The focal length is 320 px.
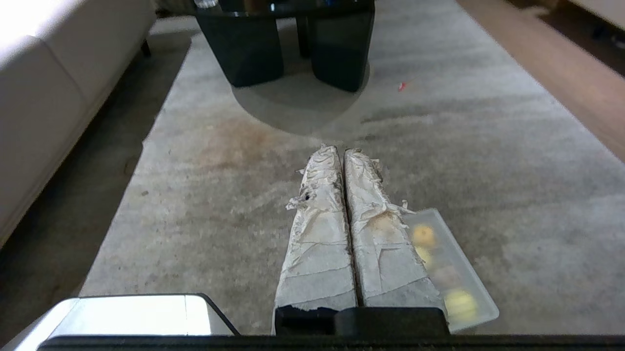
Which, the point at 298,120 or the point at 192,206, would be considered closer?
the point at 192,206

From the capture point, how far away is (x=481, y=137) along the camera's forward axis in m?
1.055

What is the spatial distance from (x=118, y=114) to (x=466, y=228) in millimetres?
1388

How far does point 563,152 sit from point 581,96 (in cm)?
37.2

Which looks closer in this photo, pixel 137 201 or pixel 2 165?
pixel 2 165

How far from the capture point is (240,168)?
1.046 m

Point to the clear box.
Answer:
(476, 287)

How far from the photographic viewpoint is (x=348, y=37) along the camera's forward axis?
1.079 metres

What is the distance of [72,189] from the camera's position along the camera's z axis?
104.2 centimetres

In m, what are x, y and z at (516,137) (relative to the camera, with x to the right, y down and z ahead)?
(0.680, -0.136, 1.044)

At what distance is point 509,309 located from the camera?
2.268ft

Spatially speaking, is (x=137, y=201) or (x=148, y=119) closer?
(x=137, y=201)

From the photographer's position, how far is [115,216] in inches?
37.56

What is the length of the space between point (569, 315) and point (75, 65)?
1.525 metres

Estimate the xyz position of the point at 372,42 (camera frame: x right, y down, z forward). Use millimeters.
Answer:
(293, -685, 1568)

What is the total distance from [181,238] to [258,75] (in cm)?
78.3

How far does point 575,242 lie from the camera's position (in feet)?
2.584

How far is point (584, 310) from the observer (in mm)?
683
